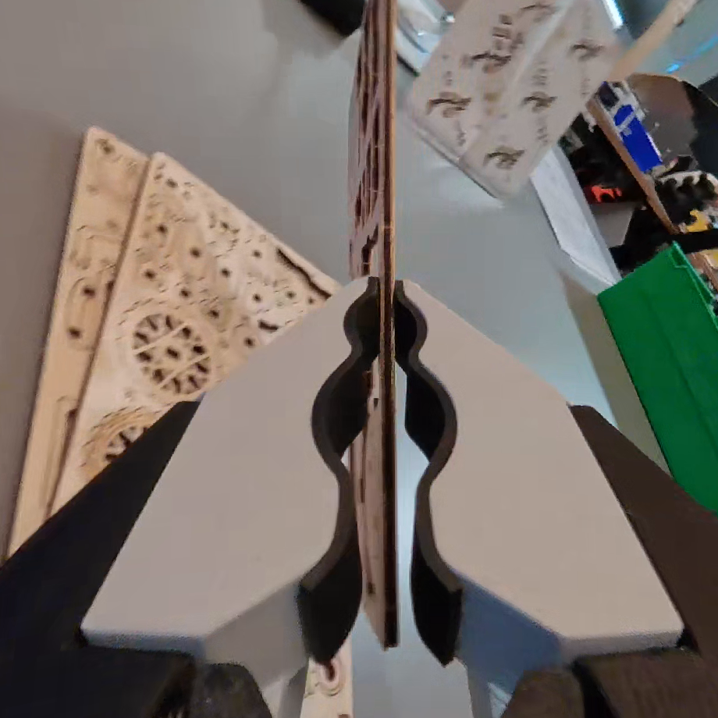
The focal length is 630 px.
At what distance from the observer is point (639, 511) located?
0.251 ft

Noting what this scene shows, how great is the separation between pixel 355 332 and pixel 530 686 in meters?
0.067

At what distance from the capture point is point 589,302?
68.9 centimetres

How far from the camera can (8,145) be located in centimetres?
17.9

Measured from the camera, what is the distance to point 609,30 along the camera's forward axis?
503 mm

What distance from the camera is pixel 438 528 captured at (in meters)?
0.075

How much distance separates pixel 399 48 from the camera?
1.685 ft

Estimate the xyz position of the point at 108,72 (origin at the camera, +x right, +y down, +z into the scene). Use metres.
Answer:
(-0.087, -0.101, 0.226)

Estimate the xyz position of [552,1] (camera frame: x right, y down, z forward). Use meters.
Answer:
(0.146, -0.265, 0.454)

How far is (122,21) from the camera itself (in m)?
0.245

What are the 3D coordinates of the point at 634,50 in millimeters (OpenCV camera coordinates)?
(258, -285, 561)

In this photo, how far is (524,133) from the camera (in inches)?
20.70

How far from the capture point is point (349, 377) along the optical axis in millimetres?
103
